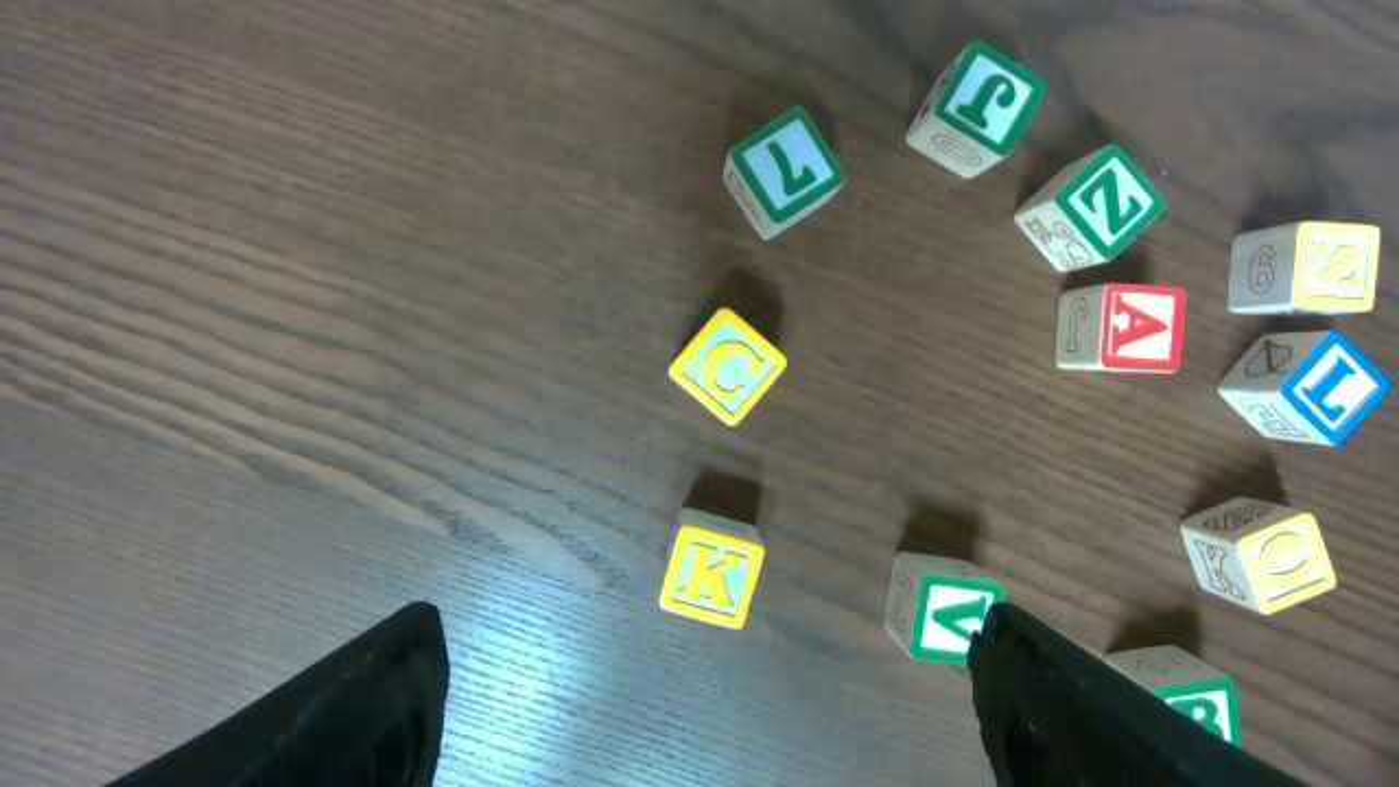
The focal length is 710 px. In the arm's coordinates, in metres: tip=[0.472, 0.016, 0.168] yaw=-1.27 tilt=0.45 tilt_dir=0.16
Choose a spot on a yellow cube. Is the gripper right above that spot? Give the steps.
Yellow cube: at (731, 363)
Going straight down, the gripper lands at: (672, 479)
Gap right in the picture: about 0.019 m
Gap up in the picture: about 0.043 m
Picture right, in the arm's axes = (cos(yaw), sin(yaw)) = (cos(-1.27), sin(-1.27)) = (0.296, -0.955)
Picture up, in the arm's axes = (-sin(yaw), cos(yaw)) = (0.955, 0.296)
Move = gap right * picture right + gap up * picture up = 0.019 * (0.296, -0.955) + 0.043 * (0.955, 0.296) = (0.047, -0.005) m
New position = tip + move = (0.472, 0.016) + (0.047, -0.005) = (0.519, 0.011) m
Distance to move = sqrt(0.047^2 + (-0.005)^2) = 0.047 m
Lined up (within 0.02 m)? 0.047 >= 0.02, so no
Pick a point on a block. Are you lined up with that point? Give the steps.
Block: at (1303, 385)
Going straight down, the gripper lands at: (672, 479)
Gap right in the picture: about 0.221 m
Gap up in the picture: about 0.037 m
Picture right, in the arm's axes = (cos(yaw), sin(yaw)) = (cos(-1.27), sin(-1.27)) = (0.296, -0.955)
Picture up, in the arm's axes = (-sin(yaw), cos(yaw)) = (0.955, 0.296)
Move = gap right * picture right + gap up * picture up = 0.221 * (0.296, -0.955) + 0.037 * (0.955, 0.296) = (0.101, -0.200) m
New position = tip + move = (0.472, 0.016) + (0.101, -0.200) = (0.573, -0.184) m
Distance to move = sqrt(0.101^2 + (-0.200)^2) = 0.224 m
Lined up (within 0.02 m)? 0.224 >= 0.02, so no
